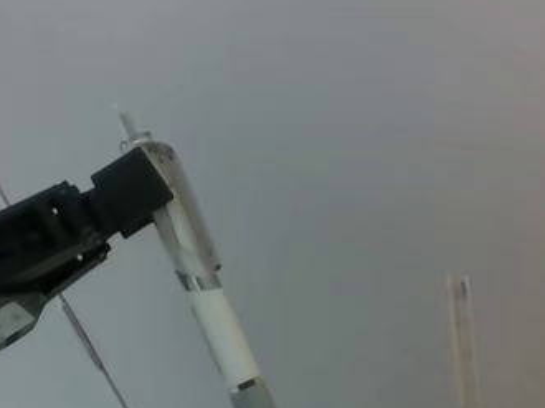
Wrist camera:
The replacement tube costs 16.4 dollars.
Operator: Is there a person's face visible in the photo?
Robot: No, there isn't.
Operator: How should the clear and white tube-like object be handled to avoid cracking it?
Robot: Grip it gently
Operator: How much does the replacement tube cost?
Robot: The replacement tube costs 16.4 dollars.
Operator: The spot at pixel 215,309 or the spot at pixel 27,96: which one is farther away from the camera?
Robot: the spot at pixel 27,96
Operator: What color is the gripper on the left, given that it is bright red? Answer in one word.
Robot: Black
